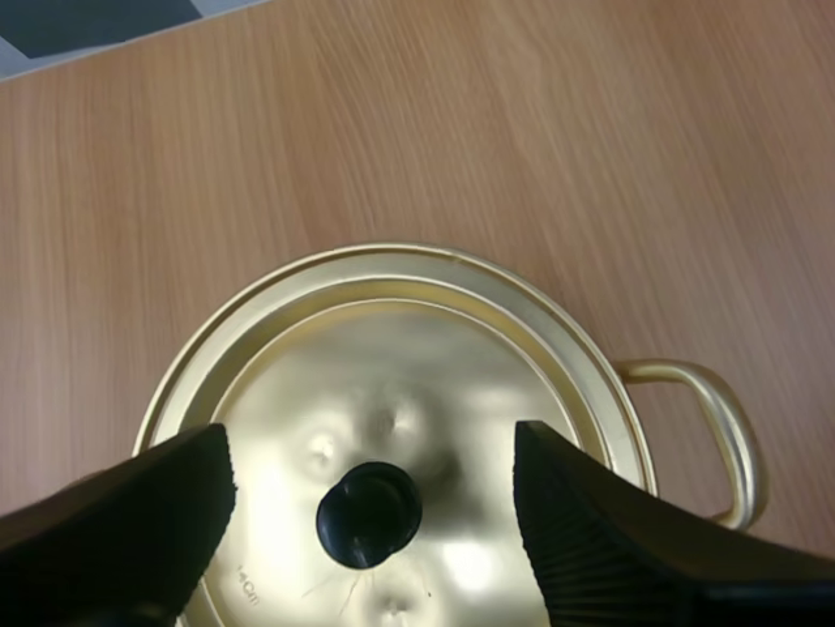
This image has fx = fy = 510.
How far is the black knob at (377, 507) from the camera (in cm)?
14.4
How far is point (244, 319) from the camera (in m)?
0.18
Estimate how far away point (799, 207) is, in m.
0.23
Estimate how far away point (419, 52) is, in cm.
27.9
